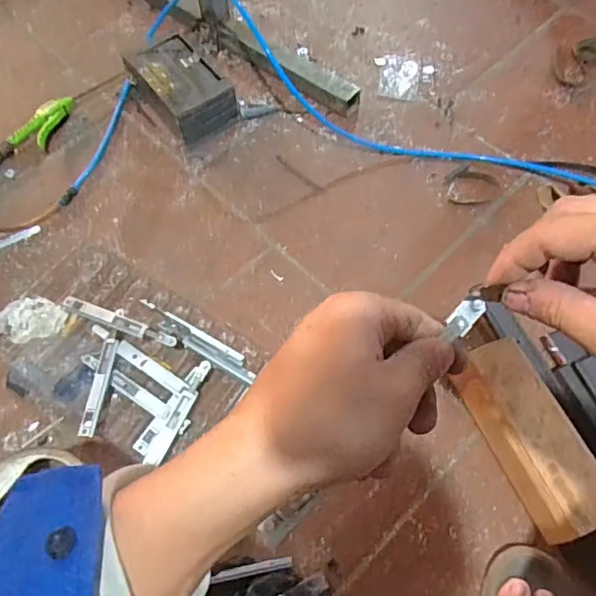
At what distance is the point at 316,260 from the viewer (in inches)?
34.01

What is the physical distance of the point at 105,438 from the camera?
0.733m

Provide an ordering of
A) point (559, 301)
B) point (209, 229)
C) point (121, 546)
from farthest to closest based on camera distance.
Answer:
point (209, 229), point (559, 301), point (121, 546)

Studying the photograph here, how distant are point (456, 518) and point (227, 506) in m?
0.550

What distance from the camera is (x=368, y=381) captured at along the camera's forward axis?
25.6 cm

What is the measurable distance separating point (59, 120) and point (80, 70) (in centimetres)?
15.1

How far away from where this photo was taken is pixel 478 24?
1098 millimetres

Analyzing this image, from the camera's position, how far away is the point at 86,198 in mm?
910

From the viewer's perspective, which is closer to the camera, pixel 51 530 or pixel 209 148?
pixel 51 530

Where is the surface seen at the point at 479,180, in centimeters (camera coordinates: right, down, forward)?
(30.1, -19.5, 92.6)

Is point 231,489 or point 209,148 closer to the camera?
point 231,489

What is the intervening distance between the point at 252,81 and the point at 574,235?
2.806ft

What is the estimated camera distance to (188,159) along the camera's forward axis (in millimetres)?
945

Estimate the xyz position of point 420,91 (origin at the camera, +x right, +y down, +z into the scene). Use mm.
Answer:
(225, -379, 1022)

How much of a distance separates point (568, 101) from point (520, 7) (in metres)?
0.257

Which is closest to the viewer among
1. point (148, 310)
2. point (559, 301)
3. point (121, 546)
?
point (121, 546)

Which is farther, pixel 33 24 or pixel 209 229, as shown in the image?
pixel 33 24

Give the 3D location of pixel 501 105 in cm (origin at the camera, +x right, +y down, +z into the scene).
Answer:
(36.6, -34.6, 100.4)

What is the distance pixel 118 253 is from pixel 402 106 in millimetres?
551

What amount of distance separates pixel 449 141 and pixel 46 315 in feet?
2.343

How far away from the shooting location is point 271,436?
0.240 meters

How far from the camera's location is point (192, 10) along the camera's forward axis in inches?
40.73

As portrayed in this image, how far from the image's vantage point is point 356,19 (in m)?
1.108
